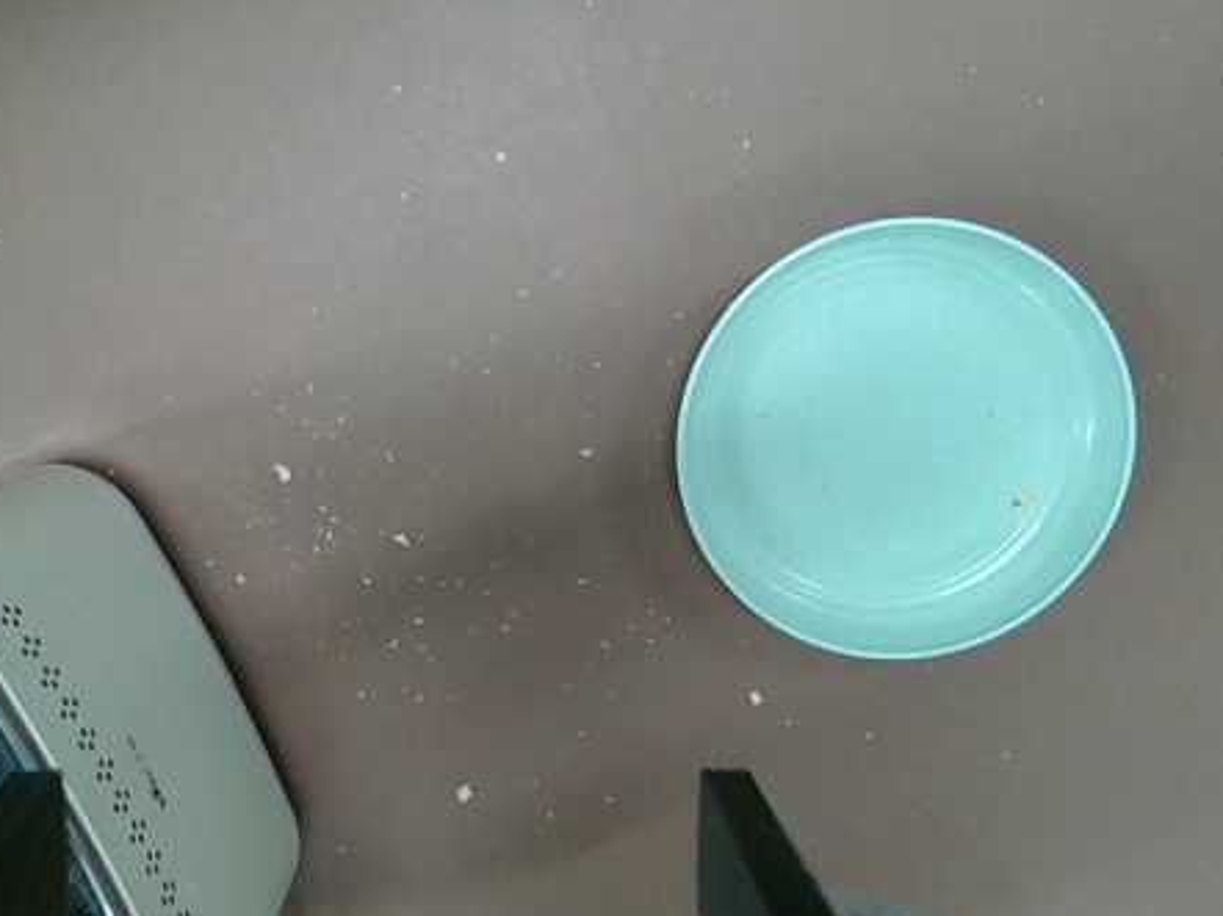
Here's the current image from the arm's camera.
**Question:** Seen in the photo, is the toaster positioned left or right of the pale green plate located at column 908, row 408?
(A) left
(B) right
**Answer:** (A)

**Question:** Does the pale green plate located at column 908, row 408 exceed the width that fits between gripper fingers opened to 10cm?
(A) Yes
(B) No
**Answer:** (A)

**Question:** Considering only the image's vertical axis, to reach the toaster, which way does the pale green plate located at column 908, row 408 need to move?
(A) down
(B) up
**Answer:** (A)

